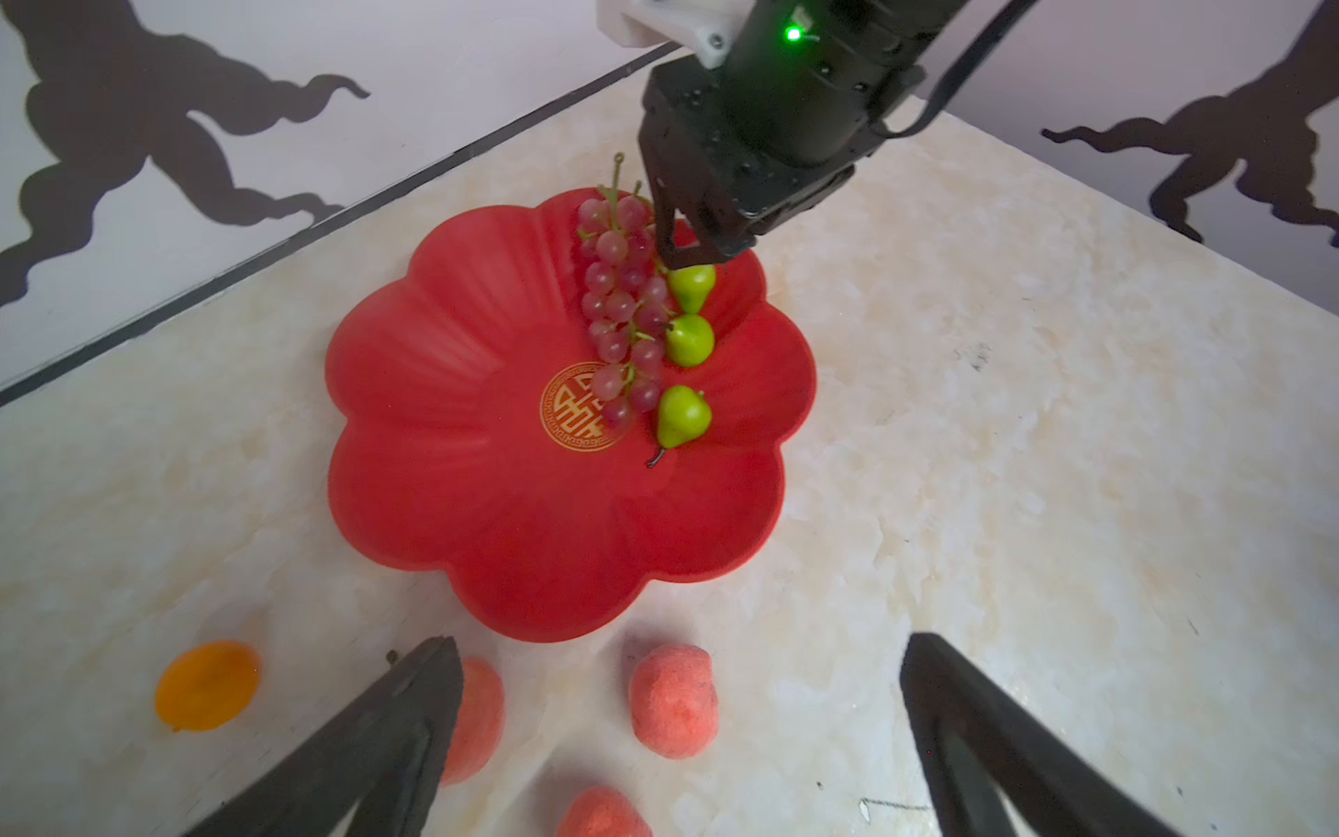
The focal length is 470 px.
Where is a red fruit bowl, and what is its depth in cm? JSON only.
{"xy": [485, 483], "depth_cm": 26.0}
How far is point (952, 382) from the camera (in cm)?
32.4
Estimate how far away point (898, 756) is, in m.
0.219
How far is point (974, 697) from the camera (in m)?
0.073
